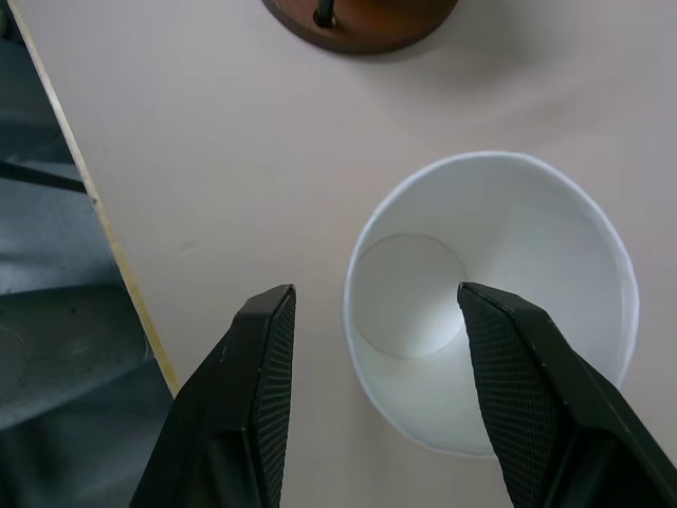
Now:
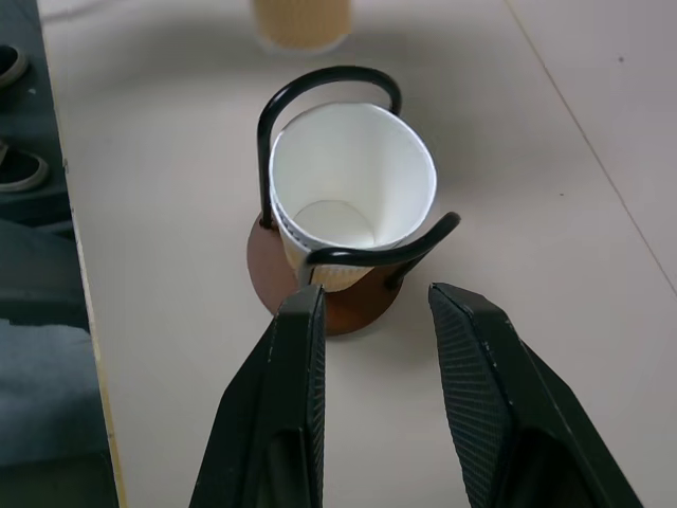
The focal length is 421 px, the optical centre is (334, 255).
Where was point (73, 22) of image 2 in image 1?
out of view
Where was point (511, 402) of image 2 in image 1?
on the gripper
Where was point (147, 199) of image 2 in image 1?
out of view
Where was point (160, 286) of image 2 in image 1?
[128, 14]
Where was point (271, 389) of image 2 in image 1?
on the gripper
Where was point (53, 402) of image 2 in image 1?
[81, 269]
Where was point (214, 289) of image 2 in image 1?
[205, 15]
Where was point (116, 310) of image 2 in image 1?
[74, 52]
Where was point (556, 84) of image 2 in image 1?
out of view
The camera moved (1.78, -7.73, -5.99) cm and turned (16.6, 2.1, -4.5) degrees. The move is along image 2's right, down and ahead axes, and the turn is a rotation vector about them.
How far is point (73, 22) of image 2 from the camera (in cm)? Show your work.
Same point in image 1: out of view, so can't triangulate
Depth by eye: about 32.1 cm
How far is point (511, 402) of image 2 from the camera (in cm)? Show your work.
Same point in image 1: it moves with the camera, so can't triangulate
Depth by eye: about 6.2 cm
